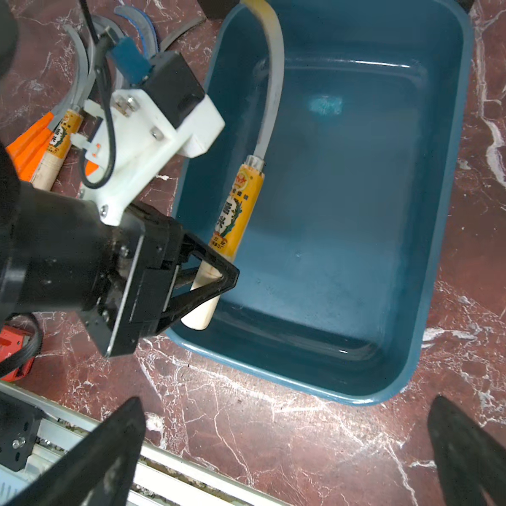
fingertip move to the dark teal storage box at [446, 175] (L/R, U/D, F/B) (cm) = 13.3 to the right, 3.4 up, 17.6 forward
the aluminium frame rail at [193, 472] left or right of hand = left
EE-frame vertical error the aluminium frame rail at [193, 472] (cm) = 27.0 down
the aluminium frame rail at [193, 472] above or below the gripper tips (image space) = below
